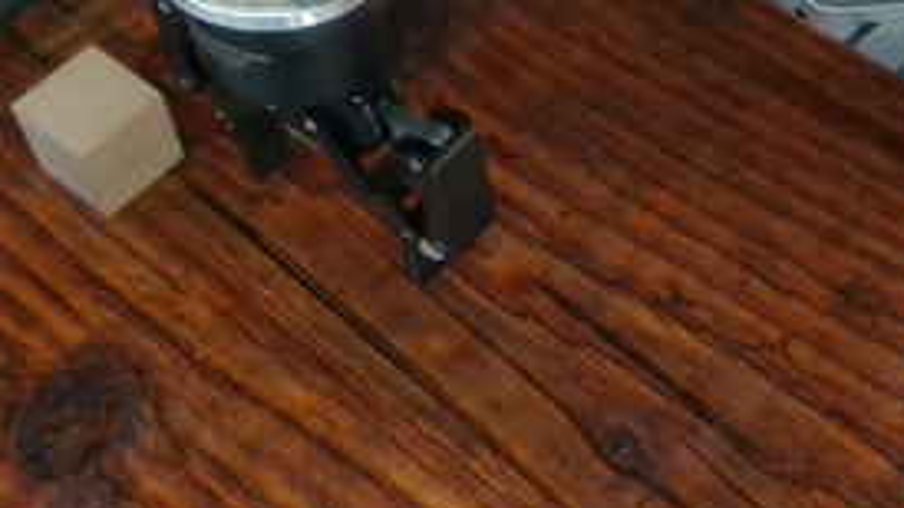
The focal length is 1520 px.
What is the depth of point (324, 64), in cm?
51.5
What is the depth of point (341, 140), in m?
0.56
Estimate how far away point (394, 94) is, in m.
0.55
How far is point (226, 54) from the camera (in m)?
0.51
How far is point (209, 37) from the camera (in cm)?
51.1
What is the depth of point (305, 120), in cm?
55.5
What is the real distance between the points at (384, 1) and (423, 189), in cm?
6.9
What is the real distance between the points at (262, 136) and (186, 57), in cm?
5.1
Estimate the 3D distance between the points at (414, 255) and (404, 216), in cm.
2.7
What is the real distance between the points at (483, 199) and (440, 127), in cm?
4.2
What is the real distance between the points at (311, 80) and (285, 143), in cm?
14.3
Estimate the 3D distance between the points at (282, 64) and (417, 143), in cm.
5.4
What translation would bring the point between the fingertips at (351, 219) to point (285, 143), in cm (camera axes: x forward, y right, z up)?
0.9, -3.0, 3.3
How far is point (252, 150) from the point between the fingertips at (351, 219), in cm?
5.0
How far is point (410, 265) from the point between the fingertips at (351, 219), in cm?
5.0
